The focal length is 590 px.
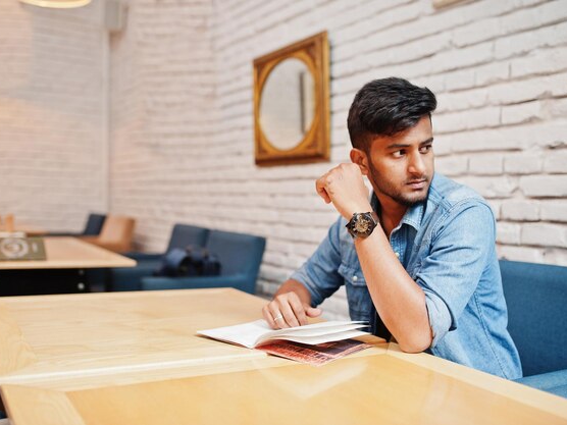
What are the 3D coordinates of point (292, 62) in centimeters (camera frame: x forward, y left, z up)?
(339, -5, 86)

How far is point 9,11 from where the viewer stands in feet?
21.6

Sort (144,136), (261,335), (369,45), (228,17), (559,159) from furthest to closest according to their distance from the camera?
(144,136), (228,17), (369,45), (559,159), (261,335)

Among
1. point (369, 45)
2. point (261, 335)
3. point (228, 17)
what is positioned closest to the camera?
point (261, 335)

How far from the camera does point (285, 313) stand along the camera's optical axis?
141 centimetres

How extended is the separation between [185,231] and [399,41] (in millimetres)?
2332

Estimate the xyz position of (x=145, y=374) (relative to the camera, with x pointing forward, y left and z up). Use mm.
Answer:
(1038, 245, -288)

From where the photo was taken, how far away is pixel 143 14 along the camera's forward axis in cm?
531

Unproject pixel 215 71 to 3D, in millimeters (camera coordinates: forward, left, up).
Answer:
(4381, 506, 1051)

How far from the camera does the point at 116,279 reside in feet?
12.0

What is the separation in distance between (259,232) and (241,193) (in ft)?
1.18

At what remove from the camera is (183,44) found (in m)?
4.79

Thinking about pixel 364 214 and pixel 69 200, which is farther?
pixel 69 200

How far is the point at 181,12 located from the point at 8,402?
4.38 m

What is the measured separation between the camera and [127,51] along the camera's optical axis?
633 cm

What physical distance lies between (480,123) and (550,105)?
0.29 m

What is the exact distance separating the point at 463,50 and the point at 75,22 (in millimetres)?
5871

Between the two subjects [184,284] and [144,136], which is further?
[144,136]

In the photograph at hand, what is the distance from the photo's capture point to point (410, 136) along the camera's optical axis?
144cm

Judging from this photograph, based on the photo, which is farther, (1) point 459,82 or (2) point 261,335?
(1) point 459,82

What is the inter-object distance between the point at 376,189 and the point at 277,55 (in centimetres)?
215

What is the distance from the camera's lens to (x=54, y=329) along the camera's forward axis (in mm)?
1374

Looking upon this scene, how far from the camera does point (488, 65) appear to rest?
2178mm
